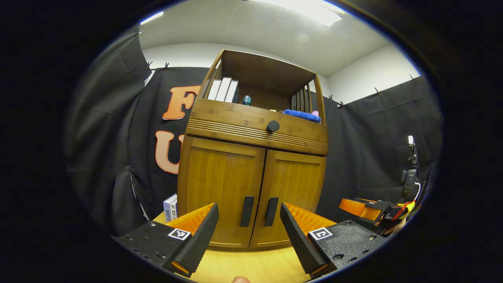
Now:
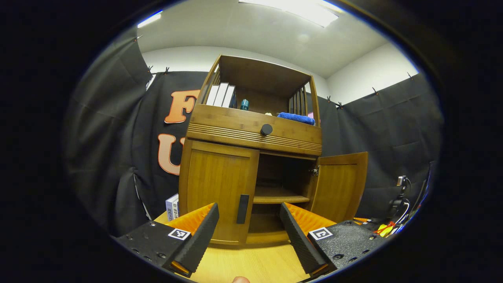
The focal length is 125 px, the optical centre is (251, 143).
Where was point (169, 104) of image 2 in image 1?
[168, 100]
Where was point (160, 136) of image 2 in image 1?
[158, 133]
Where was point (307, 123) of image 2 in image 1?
[314, 121]
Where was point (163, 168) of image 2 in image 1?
[160, 167]
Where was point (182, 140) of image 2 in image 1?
[181, 137]
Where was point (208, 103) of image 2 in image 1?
[210, 97]
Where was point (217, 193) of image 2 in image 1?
[219, 194]
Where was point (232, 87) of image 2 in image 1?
[236, 82]
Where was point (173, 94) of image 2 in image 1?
[172, 90]
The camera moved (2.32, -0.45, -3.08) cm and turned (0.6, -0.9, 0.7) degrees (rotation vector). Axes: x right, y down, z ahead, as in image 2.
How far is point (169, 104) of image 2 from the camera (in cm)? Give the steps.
Same point in image 1: (168, 100)
Lens distortion: too large to triangulate
Depth ≈ 78.9 cm
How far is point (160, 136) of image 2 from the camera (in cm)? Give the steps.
Same point in image 1: (158, 133)
Lens distortion: too large to triangulate
Depth ≈ 75.7 cm
